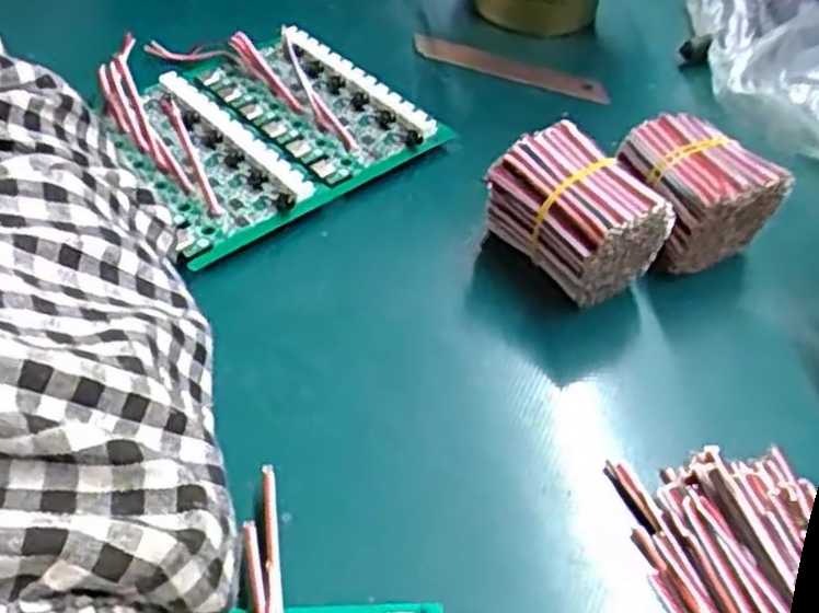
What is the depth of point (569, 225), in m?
0.269
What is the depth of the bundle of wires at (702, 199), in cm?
30.1
